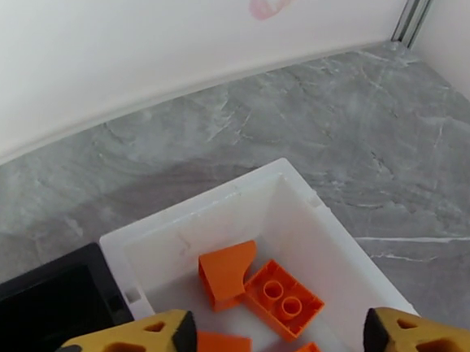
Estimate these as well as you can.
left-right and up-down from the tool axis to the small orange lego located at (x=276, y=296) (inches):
0.2 left; 3.7 down
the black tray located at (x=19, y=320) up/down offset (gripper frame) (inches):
2.2 down
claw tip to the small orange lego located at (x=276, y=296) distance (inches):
5.0
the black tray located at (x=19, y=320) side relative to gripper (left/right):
left
